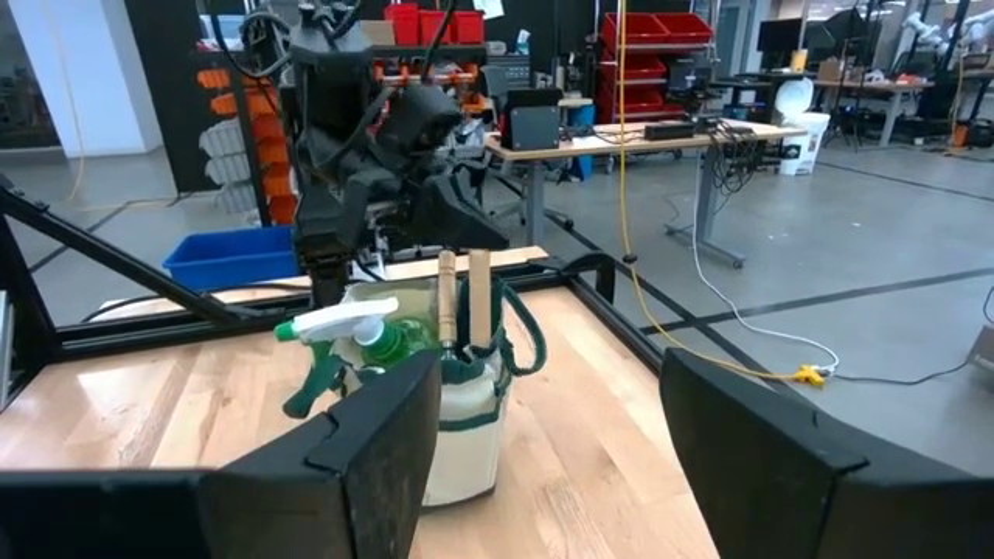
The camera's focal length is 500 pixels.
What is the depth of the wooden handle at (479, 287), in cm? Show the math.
Actual size ≈ 7.6 cm
Opposite edges: (479, 250), (479, 345)
Apparent size = 345 − 250 = 95 px
Depth = focal length × actual size ÷ apparent size = 500 × 7.6 ÷ 95 = 40.0 cm
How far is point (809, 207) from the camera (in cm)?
403.1
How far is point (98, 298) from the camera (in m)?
2.584
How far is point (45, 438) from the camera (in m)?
0.514
